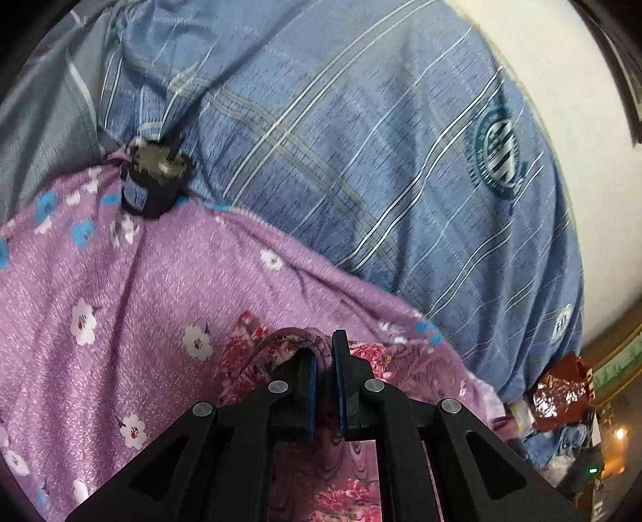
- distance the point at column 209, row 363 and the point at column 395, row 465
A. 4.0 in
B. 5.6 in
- B
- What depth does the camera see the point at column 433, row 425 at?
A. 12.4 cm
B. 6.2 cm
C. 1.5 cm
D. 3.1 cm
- B
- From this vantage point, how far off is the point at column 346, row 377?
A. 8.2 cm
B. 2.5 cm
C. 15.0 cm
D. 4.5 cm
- A
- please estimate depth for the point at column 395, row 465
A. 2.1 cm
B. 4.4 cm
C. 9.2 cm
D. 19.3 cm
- B
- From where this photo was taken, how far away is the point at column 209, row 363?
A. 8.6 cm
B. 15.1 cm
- B
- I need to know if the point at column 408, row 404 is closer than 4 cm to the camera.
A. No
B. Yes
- A
